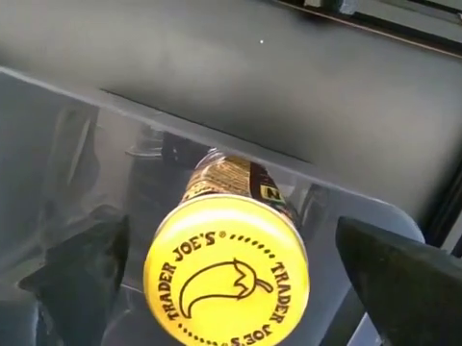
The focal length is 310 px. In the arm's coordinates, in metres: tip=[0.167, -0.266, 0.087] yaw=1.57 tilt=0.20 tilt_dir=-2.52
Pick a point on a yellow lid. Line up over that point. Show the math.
Yellow lid: at (225, 272)
Spot straight below the gripper: (236, 228)
Offset right in the image ~ -0.002 m
Offset up in the image ~ -0.004 m
Image right, in the arm's axes = (cos(yaw), sin(yaw)) = (cos(1.57), sin(1.57)) = (0.001, 1.000)
Image up, in the arm's axes = (-sin(yaw), cos(yaw)) = (-1.000, 0.001)
Move = offset right * image right + offset up * image up = -0.002 * (0.001, 1.000) + (-0.004) * (-1.000, 0.001) = (0.004, -0.002) m
Target = tip + move = (0.167, -0.266) + (0.004, -0.002) = (0.171, -0.268) m
Length of the move = sqrt(0.004**2 + (-0.002)**2) = 0.004 m
Lined up to begin with (within 0.02 m)? 0.004 < 0.02, so yes
